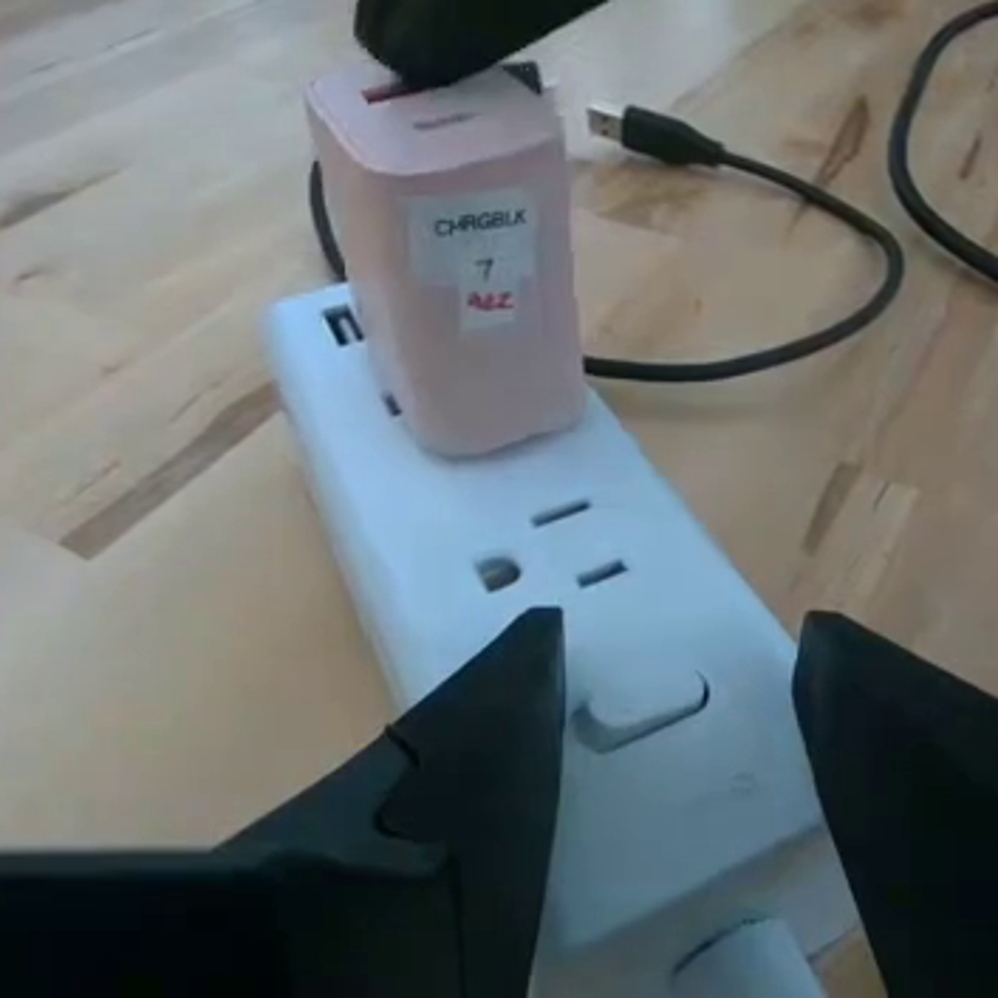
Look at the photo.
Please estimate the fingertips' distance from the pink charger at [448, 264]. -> It measures 57 millimetres.
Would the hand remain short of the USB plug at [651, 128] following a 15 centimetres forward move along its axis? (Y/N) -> Y.
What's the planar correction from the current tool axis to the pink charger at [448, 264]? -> Move the gripper 30 millimetres left and 43 millimetres up.
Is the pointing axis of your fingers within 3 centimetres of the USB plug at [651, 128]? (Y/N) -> N.
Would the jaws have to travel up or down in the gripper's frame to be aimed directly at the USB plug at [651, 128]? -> In the tool frame, pointing straight at the USB plug at [651, 128] requires the gripper to move up.
